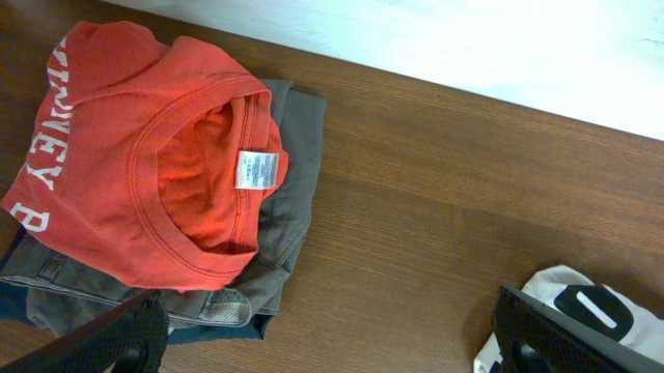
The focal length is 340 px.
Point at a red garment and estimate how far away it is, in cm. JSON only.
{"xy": [122, 196], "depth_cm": 28.1}
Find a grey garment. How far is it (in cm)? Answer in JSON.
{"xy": [75, 291], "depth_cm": 29.3}
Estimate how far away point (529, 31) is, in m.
0.315
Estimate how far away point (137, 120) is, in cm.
28.8
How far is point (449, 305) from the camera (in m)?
0.385
